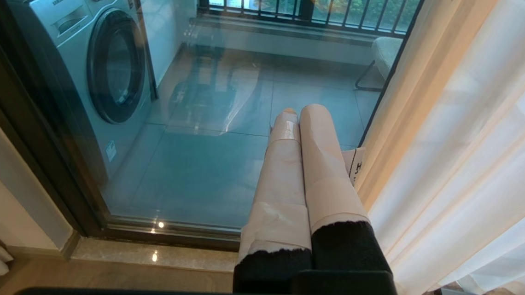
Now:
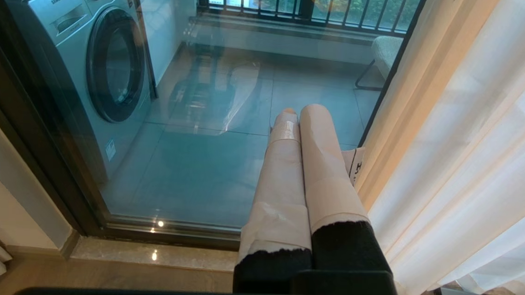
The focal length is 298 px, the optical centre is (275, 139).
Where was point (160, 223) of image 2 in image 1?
[160, 224]
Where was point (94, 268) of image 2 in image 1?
[94, 269]
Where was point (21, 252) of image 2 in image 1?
[22, 253]
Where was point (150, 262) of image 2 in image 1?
[150, 262]
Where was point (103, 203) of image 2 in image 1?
[104, 204]
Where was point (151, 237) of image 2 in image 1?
[151, 238]
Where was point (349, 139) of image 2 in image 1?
[349, 140]
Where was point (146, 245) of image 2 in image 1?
[147, 246]
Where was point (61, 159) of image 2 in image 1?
[62, 160]
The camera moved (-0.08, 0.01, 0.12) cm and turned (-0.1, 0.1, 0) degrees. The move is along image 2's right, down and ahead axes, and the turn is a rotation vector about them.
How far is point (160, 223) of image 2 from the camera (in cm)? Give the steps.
Match in image 1: (160, 224)
Lens distortion: small
Without the rotation = (160, 224) rotated by (0.1, -0.1, 0) degrees = (159, 223)
Parallax in x = 159 - 160 = -1 px, too small to triangulate
Depth by eye: about 116.1 cm
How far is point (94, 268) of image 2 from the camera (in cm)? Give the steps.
Match in image 1: (94, 269)
Lens distortion: small
Without the rotation = (94, 269) rotated by (0.1, -0.1, 0) degrees = (93, 269)
Parallax in x = 93 - 94 = -1 px, too small to triangulate
Depth by eye: about 109.2 cm
